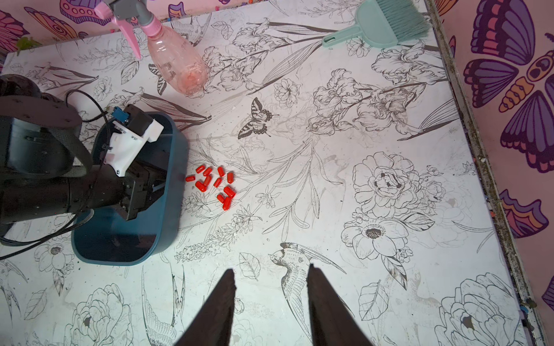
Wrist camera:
Which is at less depth: the teal hand brush located at <387, 24> or the surface at <432, 329>? The surface at <432, 329>
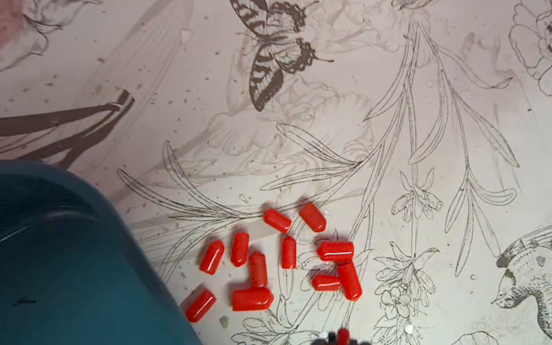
Which is at less depth: the surface at <452, 63> or the storage box located at <6, 314>? The storage box located at <6, 314>
